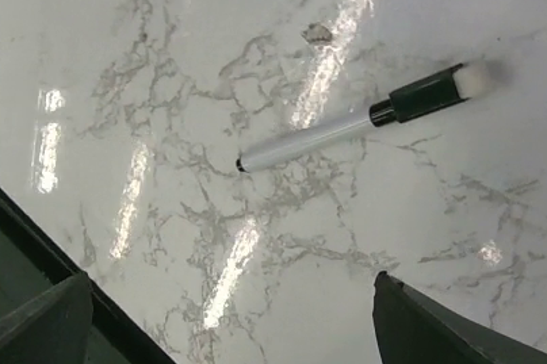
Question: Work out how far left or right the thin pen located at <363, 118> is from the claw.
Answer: right 2.0 in

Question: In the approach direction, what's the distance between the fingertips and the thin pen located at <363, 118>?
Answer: 3.0 in

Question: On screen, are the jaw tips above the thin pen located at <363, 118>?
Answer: no

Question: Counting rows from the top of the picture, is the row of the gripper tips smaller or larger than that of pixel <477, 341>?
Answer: smaller

